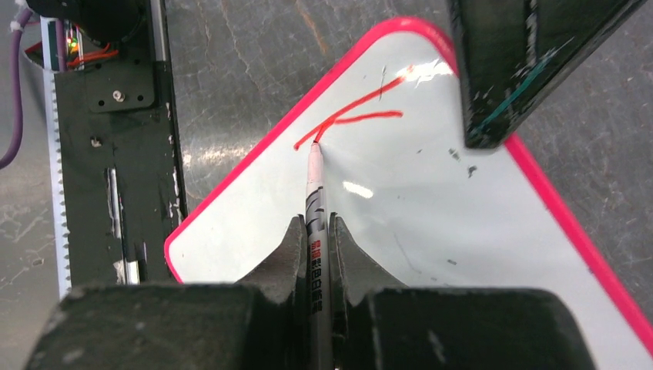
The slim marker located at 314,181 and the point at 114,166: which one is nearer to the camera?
Going with the slim marker located at 314,181.
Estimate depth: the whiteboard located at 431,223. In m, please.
It's 0.161 m away.
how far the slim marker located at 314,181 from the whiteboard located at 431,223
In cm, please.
Estimated: 6.0 cm.
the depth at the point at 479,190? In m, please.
0.145 m or so.
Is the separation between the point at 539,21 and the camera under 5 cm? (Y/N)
N.
